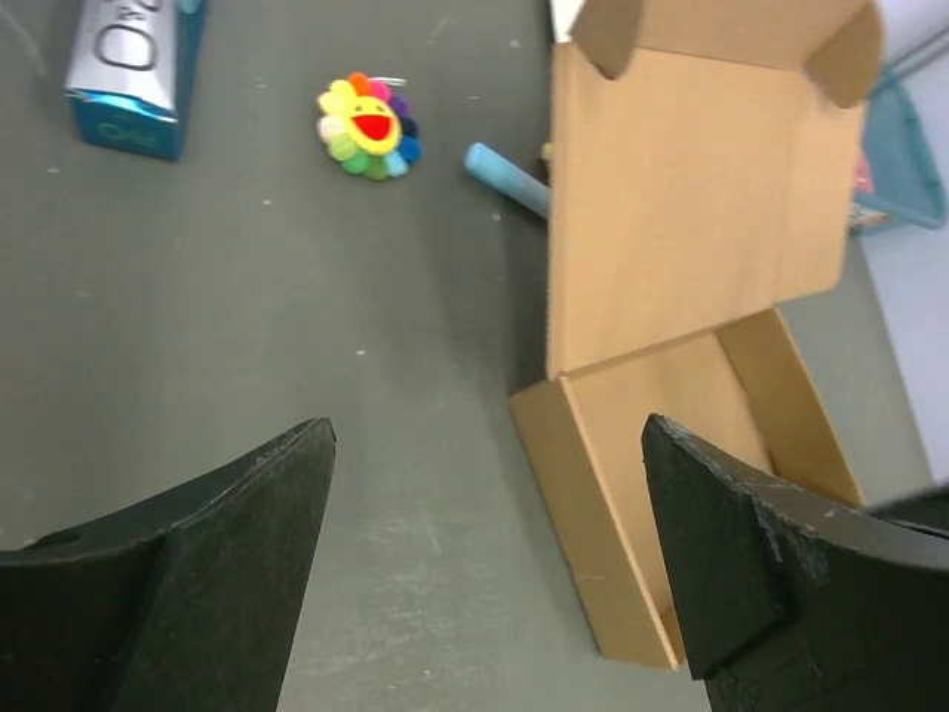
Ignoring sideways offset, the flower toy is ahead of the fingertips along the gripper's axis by 27.5 cm.
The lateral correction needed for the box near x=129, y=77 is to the left.
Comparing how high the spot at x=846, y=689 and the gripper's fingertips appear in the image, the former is lower.
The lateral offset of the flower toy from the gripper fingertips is 7.9 cm to the left.
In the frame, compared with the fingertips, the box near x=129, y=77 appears higher.
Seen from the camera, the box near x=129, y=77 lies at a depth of 27.9 cm.
